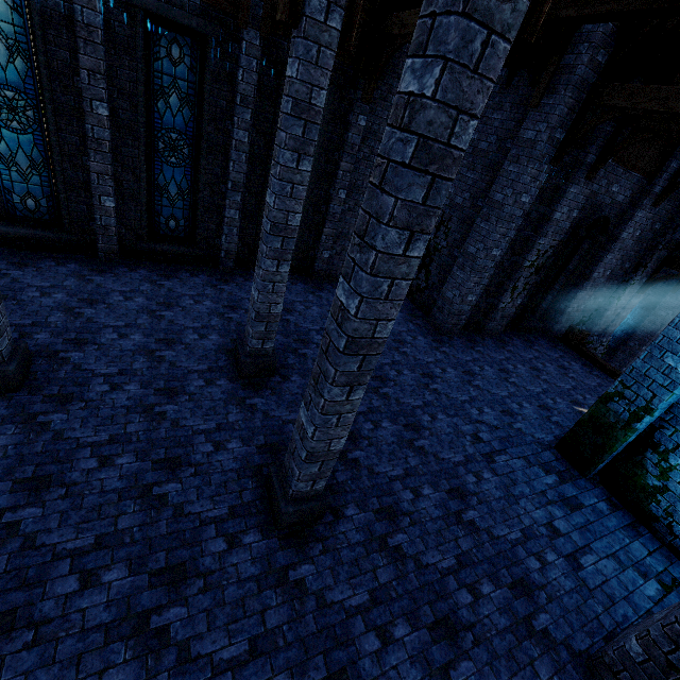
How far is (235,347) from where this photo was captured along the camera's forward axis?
7094 millimetres

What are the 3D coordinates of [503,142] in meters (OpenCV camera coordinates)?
(4.46, -5.39, 9.30)

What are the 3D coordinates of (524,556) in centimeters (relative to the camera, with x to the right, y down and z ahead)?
(290, 340, 534)

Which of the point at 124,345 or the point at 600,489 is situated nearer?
the point at 124,345

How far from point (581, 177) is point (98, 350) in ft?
40.5

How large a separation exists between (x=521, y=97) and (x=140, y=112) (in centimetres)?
933

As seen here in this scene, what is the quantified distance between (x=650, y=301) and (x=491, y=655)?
21366mm

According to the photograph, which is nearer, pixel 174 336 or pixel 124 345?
pixel 124 345

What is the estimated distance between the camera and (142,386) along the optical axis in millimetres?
5977

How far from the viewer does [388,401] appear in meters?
7.54

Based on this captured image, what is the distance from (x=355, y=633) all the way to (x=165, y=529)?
2593 mm

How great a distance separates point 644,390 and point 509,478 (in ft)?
9.75

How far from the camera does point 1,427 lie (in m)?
4.71

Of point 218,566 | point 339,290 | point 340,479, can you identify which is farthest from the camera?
point 340,479

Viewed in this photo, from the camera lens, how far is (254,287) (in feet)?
19.9

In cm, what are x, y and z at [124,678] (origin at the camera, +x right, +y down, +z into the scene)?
(-200, 314, 316)

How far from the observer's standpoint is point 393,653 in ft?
12.7

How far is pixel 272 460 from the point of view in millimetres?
5484

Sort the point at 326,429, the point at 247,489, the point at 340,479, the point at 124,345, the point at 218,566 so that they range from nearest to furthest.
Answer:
the point at 326,429, the point at 218,566, the point at 247,489, the point at 340,479, the point at 124,345

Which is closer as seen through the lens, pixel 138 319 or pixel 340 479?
pixel 340 479

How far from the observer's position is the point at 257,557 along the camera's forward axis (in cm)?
429

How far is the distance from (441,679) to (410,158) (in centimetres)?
529

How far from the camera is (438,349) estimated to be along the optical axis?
401 inches
